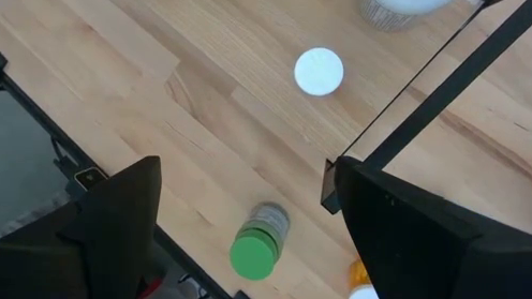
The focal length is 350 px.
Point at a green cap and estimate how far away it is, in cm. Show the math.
Pixel: (254, 252)
Edges: (243, 277), (263, 232)
Size in pixels = √((263 − 243)² + (277 − 232)²) = 49 px
Actual size ≈ 4.9 cm
Depth = focal length × actual size ÷ size in pixels = 350 × 4.9 ÷ 49 = 35.0 cm
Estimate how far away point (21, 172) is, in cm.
160.9
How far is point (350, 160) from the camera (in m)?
0.101
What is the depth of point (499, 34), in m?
0.189
